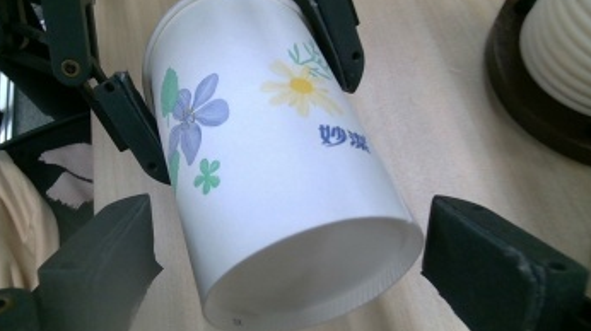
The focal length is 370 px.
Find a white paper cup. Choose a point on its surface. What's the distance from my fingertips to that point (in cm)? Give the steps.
Where the fingertips would meet: pixel (284, 213), depth ≈ 11.2 cm
White paper cup: pixel (303, 231), depth ≈ 6.9 cm
Ahead = object depth − fingertip depth = 6.9 − 11.2 = -4.3 cm
Right of the fingertips ≈ 0.0 cm
Down from the fingertips ≈ 0.1 cm
Total distance = √(ahead² + right² + down²) = √((-4.3)² + 0.0² + 0.1²) = 4.3 cm
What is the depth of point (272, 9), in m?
0.106
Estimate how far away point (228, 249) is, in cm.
7.4
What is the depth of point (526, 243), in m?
0.069
